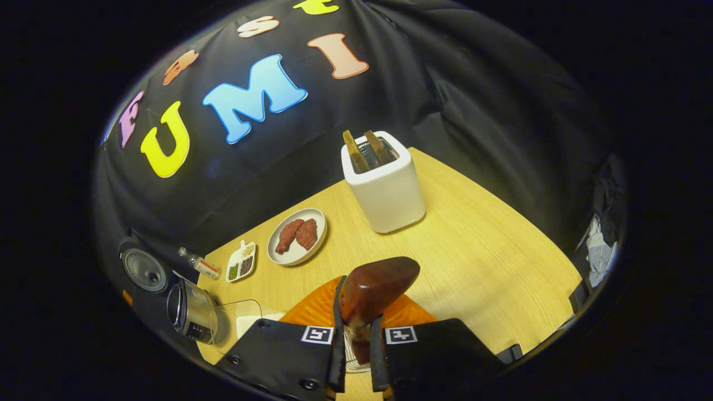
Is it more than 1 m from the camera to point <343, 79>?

no

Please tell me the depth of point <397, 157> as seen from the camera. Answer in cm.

30.9

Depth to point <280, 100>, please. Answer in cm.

51.3

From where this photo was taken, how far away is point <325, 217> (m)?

0.527

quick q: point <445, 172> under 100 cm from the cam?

yes

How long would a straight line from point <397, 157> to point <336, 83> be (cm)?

52.0

